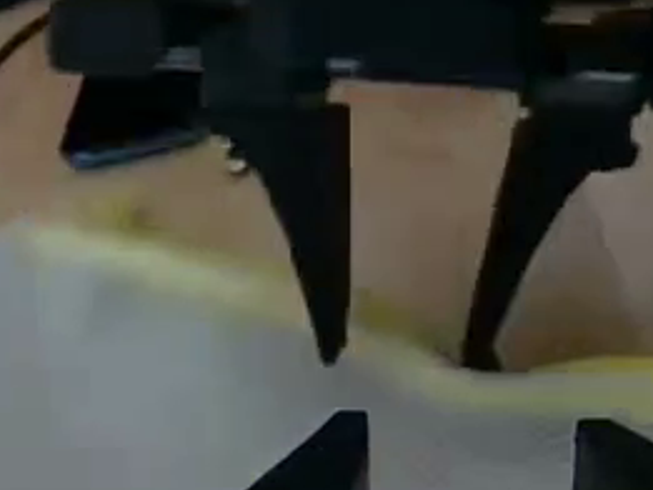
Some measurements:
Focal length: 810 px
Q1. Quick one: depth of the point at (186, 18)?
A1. That's 20.4 cm.

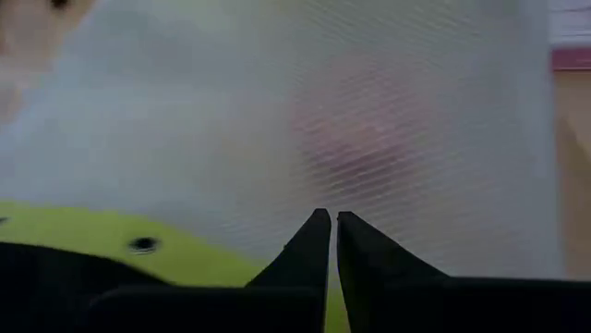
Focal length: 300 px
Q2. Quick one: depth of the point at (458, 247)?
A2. That's 14.3 cm.

